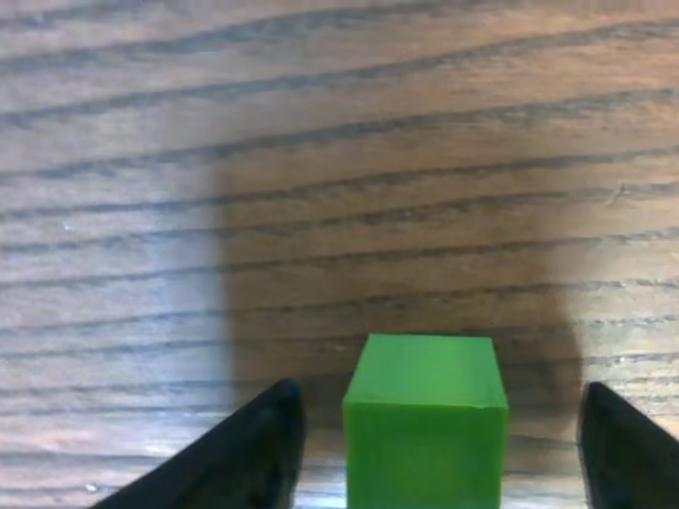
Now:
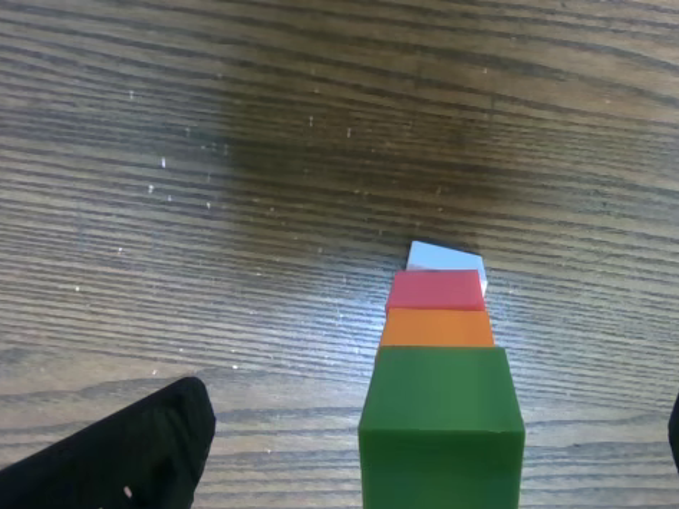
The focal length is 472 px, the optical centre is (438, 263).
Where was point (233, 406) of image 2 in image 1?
out of view
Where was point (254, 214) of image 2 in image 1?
out of view
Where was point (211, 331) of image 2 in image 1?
out of view
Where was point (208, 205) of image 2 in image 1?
out of view
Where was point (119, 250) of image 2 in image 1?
out of view
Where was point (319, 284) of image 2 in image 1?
out of view
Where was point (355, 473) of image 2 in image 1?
out of view
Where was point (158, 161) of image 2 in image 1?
out of view
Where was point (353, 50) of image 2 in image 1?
out of view
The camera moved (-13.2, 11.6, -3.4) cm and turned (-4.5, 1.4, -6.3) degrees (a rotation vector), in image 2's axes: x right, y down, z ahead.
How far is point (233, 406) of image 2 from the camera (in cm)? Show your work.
Match in image 1: out of view, so can't triangulate
Depth ≈ 19.0 cm
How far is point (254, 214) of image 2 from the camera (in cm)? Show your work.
Match in image 1: out of view, so can't triangulate
Depth ≈ 16.7 cm
